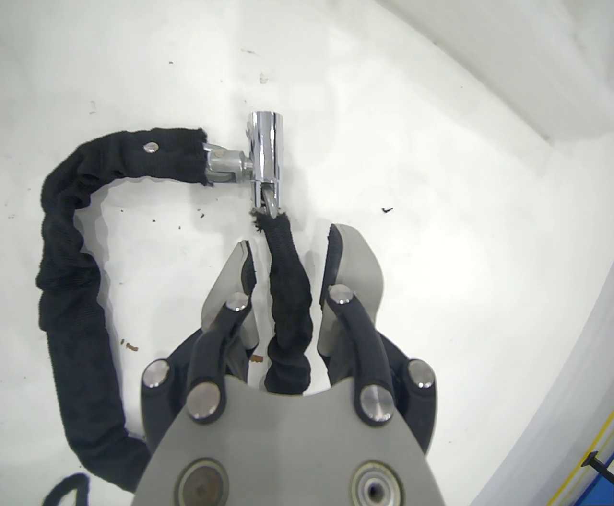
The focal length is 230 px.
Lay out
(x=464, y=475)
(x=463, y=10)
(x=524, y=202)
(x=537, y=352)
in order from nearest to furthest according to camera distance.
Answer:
(x=463, y=10) < (x=524, y=202) < (x=537, y=352) < (x=464, y=475)

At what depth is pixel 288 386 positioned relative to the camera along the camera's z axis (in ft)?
0.457

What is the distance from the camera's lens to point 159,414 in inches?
2.41

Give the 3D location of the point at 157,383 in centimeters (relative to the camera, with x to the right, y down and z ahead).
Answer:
(-4.2, 4.2, 6.7)

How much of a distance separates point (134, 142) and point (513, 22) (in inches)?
7.73

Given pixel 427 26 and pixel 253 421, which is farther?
pixel 427 26

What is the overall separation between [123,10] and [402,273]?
0.738ft

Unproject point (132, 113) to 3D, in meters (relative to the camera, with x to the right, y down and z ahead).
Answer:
(-0.089, -0.071, 0.119)

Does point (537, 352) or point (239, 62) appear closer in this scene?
point (239, 62)

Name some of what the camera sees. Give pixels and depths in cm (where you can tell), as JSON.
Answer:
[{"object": "black-sleeved chain", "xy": [63, 269]}, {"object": "chrome lock cylinder", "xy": [265, 143], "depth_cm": 11.5}]

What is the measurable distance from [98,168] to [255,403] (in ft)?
0.398

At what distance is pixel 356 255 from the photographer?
0.318 feet

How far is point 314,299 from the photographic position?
0.506ft

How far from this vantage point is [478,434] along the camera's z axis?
206 mm

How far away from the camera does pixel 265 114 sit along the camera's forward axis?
114 mm

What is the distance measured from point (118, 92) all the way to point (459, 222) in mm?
224

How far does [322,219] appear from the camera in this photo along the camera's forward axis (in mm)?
144

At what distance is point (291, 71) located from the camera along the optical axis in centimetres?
12.5
